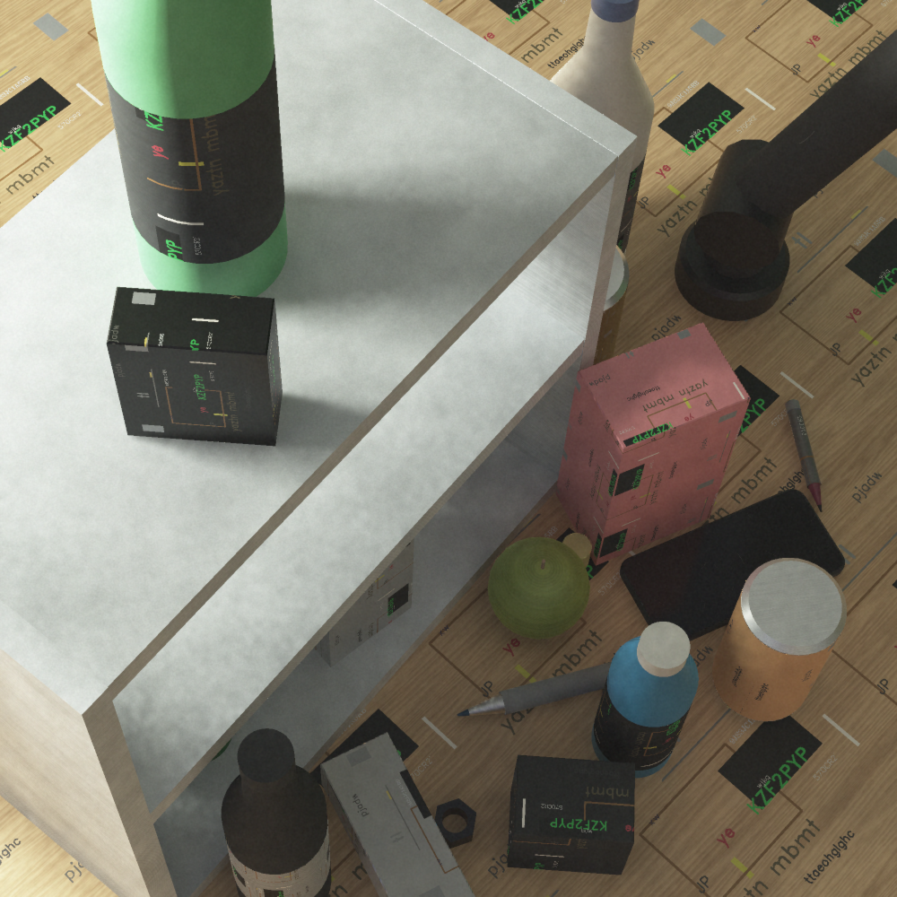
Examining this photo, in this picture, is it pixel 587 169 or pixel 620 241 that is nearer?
pixel 587 169

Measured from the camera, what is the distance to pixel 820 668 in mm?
1197

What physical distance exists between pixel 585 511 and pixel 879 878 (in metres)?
0.306

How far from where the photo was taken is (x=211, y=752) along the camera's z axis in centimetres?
103.0

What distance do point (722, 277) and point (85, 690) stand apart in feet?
2.276

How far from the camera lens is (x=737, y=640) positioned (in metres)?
1.185

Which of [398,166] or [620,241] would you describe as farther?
[620,241]

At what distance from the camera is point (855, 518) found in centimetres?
133.2

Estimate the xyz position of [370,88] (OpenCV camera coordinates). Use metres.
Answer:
(-0.042, -0.195, 1.017)

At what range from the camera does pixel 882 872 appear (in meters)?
1.208

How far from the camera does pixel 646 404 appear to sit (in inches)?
46.27

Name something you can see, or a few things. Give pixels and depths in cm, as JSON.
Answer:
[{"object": "phone", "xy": [723, 560], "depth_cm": 130.3}, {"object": "box", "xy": [649, 441], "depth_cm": 116.8}]

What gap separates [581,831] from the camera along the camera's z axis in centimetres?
114.2

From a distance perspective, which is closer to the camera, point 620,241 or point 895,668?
point 895,668

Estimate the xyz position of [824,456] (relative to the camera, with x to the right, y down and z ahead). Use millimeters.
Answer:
(271, 5, 1355)

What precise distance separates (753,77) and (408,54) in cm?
56.9

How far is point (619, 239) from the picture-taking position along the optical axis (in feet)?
4.448

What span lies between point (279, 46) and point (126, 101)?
22.7 centimetres
